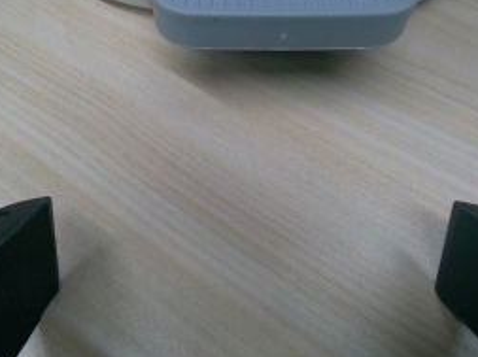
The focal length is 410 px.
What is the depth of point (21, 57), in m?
0.13
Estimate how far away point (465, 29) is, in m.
0.14
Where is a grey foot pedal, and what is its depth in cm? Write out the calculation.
Location: (235, 2)
Opposite edges: (153, 2), (416, 2)
Span in pixels = 416 − 153 = 263 px
True span ≈ 6.3 cm
Distance = focal length × true span ÷ span in pixels = 410 × 6.3 ÷ 263 = 9.8 cm
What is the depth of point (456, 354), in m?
0.09
